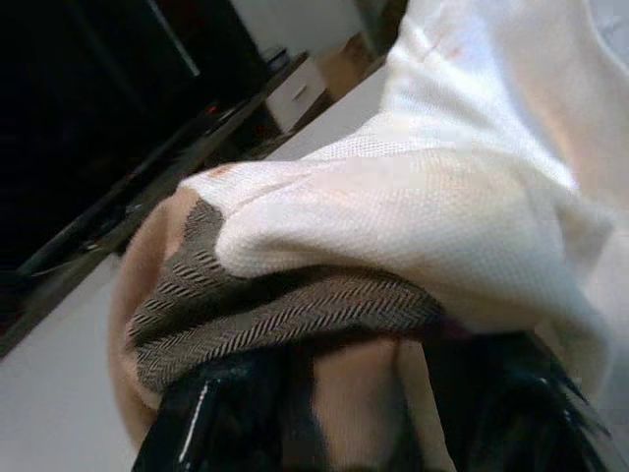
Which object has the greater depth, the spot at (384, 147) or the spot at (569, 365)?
Farther: the spot at (384, 147)
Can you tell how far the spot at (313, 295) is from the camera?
Close to 63 mm.
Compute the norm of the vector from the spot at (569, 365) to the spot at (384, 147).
That's roughly 60 mm.
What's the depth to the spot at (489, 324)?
Roughly 63 mm.
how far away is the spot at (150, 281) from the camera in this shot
Looks like 73 mm.
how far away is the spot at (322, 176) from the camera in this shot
The camera is 65 mm from the spot at (322, 176).
